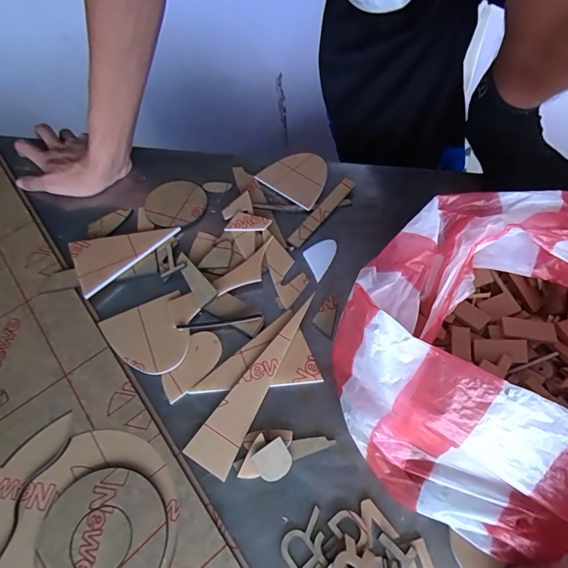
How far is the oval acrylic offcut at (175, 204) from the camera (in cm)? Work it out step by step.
Opposite edges: (144, 204), (207, 204)
Actual span ≈ 7.4 cm
Span in pixels = 207 - 144 = 63 px
Focal length ≈ 380 px
Distance from the camera = focal length * actual span / span in pixels = 380 * 7.4 / 63 = 44.6 cm
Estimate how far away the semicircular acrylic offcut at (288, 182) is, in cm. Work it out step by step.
Opposite edges: (256, 173), (313, 207)
Actual span ≈ 7.8 cm
Span in pixels = sqrt((313 - 256)^2 + (207 - 173)^2) = 66 px
Distance from the camera = focal length * actual span / span in pixels = 380 * 7.8 / 66 = 44.9 cm
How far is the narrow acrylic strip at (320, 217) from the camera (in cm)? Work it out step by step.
Opposite edges: (351, 181), (290, 245)
Actual span ≈ 9.9 cm
Span in pixels = sqrt((351 - 290)^2 + (245 - 181)^2) = 88 px
Distance from the camera = focal length * actual span / span in pixels = 380 * 9.9 / 88 = 42.8 cm
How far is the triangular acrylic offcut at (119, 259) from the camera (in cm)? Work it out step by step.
Opposite edges: (83, 297), (180, 227)
Actual span ≈ 12.9 cm
Span in pixels = sqrt((180 - 83)^2 + (297 - 227)^2) = 120 px
Distance from the camera = focal length * actual span / span in pixels = 380 * 12.9 / 120 = 40.9 cm
